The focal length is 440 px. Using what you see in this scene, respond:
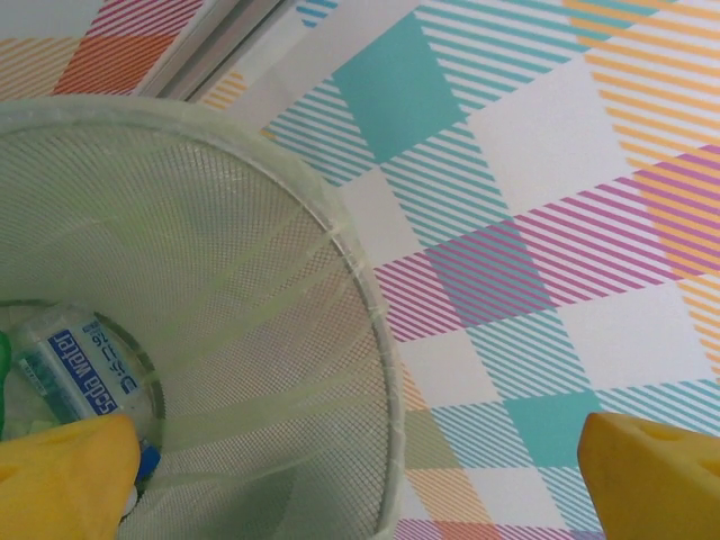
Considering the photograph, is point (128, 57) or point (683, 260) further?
point (128, 57)

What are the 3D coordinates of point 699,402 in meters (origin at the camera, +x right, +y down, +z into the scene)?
(0.276, 0.104, 0.349)

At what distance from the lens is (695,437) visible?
0.077 metres

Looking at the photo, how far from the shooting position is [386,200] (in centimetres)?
40.8

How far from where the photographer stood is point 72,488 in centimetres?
7.3

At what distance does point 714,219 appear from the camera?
29.1 centimetres

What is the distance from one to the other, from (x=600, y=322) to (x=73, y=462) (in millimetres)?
380

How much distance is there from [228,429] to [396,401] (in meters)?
0.158

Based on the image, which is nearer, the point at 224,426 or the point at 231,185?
the point at 231,185

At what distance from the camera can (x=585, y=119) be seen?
303 millimetres

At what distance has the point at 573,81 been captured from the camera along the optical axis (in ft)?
0.973

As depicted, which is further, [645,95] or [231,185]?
[645,95]

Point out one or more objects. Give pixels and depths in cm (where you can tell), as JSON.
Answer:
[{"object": "soda-water bottle", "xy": [80, 372]}, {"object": "bin", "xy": [358, 270], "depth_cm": 28.0}]

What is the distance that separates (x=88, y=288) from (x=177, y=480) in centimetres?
17.8

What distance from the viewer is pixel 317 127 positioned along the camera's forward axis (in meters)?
0.410

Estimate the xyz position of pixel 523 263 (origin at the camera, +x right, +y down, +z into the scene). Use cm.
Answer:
(14.3, -0.6, 37.0)

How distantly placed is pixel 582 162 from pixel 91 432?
335 millimetres

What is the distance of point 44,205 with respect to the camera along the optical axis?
0.751 feet
